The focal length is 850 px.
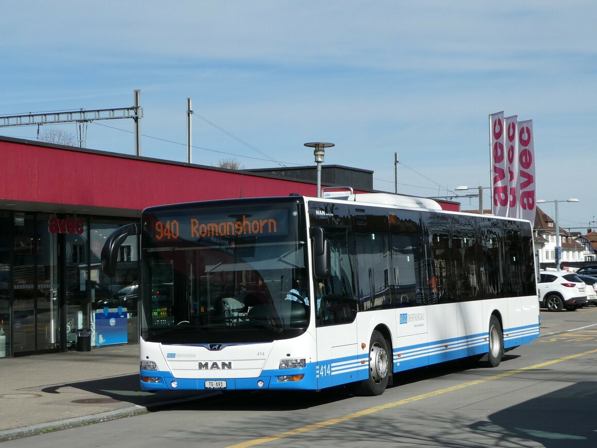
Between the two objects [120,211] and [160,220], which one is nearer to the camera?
[160,220]

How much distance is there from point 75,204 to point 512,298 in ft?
30.8

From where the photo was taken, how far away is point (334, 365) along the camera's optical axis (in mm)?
11306

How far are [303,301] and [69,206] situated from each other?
9406 mm

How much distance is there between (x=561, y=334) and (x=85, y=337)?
532 inches

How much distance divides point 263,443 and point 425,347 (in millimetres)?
5699

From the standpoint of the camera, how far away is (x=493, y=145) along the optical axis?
2884 centimetres

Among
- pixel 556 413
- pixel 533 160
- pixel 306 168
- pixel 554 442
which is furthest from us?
pixel 306 168

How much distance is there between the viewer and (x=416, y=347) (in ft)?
44.6

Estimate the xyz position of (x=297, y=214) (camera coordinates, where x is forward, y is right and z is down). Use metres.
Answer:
(10.99, -0.02, -0.12)

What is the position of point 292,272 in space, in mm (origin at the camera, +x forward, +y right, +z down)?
(10844, -82, 618)

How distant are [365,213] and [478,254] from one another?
4.36 metres

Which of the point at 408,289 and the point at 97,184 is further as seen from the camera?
the point at 97,184

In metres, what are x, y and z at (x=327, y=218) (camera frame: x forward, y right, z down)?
(11.52, 0.39, -0.08)

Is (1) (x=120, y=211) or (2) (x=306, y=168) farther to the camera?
(2) (x=306, y=168)

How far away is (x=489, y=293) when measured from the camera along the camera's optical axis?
16538 millimetres

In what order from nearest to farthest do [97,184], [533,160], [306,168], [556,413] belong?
[556,413], [97,184], [533,160], [306,168]

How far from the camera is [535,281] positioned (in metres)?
18.8

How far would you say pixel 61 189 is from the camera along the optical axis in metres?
17.9

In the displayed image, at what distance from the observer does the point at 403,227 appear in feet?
44.8

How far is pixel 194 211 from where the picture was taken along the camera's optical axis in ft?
37.9

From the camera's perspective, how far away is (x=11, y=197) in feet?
55.3

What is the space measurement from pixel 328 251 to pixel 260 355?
5.18 ft
